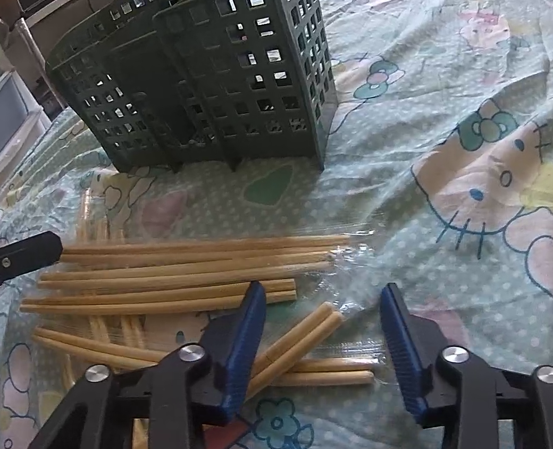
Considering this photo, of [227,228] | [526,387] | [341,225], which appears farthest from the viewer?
[227,228]

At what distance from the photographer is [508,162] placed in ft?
0.443

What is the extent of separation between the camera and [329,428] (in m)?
0.101

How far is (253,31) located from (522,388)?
16.1 centimetres

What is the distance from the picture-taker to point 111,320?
156 millimetres

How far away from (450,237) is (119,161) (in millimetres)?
234

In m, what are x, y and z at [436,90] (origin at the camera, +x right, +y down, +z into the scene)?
(0.106, -0.091, 0.187)

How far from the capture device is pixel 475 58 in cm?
19.8

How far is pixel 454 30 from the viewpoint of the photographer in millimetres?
231

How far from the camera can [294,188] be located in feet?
0.570

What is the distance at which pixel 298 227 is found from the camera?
0.158 metres

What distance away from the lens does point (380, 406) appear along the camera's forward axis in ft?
0.327

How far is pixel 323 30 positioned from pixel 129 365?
0.680 feet

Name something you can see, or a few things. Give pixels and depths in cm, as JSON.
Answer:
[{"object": "pale blue cartoon-print cloth", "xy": [512, 85], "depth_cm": 16.3}]

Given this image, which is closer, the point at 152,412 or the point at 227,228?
the point at 152,412

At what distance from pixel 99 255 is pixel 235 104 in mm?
121

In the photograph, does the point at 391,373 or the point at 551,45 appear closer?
the point at 391,373

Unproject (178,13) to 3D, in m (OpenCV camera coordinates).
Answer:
(-0.048, -0.095, 0.122)
